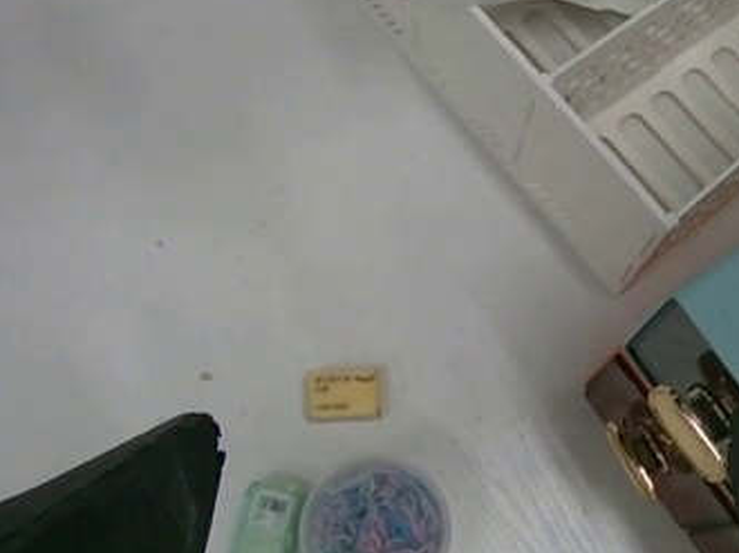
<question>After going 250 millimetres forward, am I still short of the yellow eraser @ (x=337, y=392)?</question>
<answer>nope</answer>
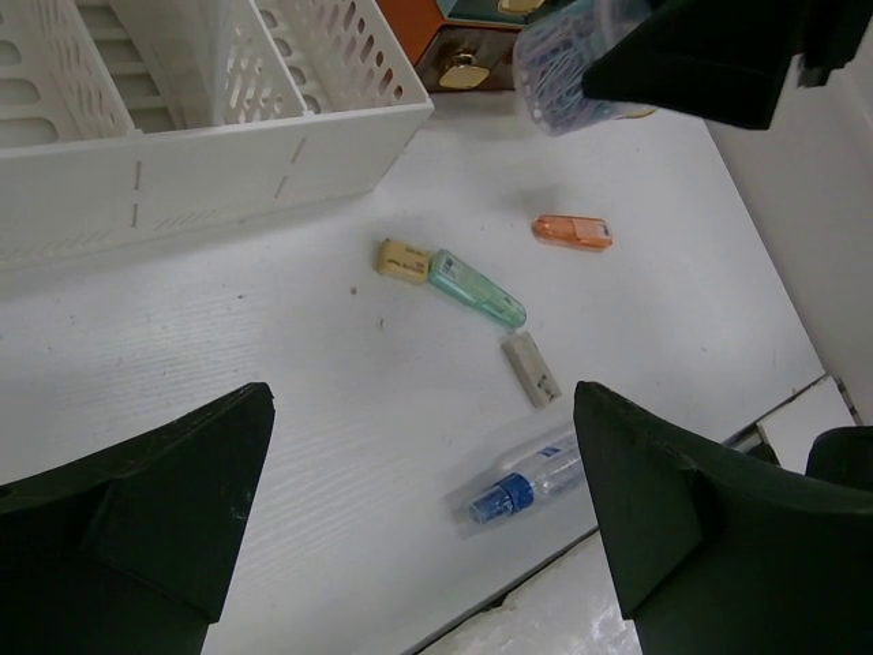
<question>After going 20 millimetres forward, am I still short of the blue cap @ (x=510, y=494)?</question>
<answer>yep</answer>
